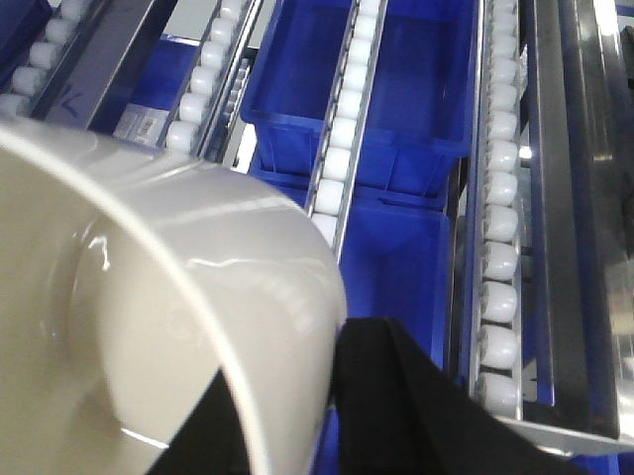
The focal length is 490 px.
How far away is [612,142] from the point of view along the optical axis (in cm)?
43.4

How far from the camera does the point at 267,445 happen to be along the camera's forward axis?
0.07 metres

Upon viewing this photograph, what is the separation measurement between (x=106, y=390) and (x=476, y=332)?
280 mm

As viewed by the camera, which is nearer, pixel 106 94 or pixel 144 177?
pixel 144 177

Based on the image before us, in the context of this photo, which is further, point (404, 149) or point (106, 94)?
point (404, 149)

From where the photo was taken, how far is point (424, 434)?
0.07 m

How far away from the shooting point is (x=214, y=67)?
0.50 m

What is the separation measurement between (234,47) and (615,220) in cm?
39.0

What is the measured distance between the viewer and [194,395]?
15.8 cm

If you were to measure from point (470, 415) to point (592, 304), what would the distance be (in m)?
0.36

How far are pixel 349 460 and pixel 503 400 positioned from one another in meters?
0.30

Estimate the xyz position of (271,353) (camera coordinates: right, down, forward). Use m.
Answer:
(-0.008, 0.021, 0.079)

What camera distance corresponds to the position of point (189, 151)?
0.46 metres

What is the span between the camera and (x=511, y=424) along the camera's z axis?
35.6cm

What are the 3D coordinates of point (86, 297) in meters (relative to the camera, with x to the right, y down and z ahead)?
(-0.078, 0.026, 0.165)

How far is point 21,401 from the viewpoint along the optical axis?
0.491 feet

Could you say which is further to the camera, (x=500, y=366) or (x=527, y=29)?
(x=527, y=29)

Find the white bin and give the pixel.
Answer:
[149, 298]
